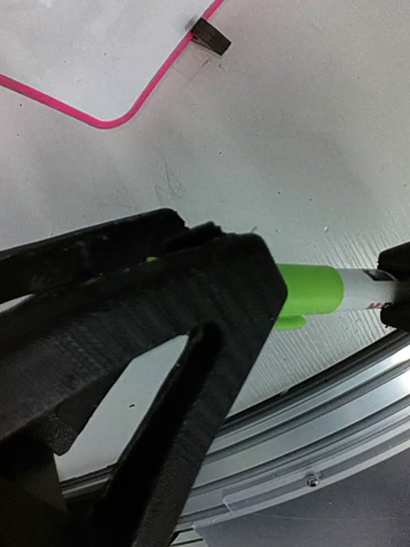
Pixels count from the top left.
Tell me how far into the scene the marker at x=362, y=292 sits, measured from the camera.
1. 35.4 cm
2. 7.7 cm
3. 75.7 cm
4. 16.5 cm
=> 2
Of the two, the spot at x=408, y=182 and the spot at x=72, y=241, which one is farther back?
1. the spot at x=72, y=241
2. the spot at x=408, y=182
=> 2
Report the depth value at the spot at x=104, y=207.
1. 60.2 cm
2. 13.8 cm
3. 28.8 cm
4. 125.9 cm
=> 3
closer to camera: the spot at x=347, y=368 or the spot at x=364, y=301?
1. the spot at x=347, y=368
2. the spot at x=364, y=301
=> 2
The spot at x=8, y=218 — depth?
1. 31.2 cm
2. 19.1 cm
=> 1
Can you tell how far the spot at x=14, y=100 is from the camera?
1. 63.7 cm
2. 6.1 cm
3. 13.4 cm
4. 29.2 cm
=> 4
